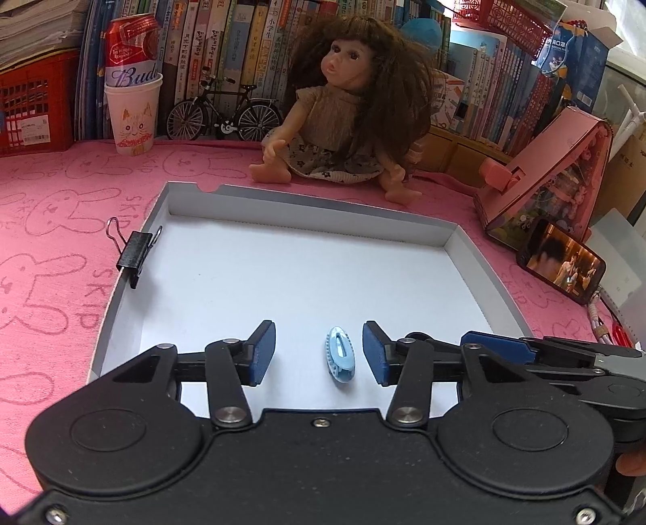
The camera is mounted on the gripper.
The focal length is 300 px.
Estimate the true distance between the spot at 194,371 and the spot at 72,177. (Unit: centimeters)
About 32.3 centimeters.

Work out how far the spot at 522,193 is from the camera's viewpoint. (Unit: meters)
Somewhere near 0.335 meters.

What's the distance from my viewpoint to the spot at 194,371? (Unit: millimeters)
Depth: 89 millimeters.

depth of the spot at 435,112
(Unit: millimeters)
About 442 millimeters.

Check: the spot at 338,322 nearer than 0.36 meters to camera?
yes

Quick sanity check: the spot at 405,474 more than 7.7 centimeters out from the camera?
no

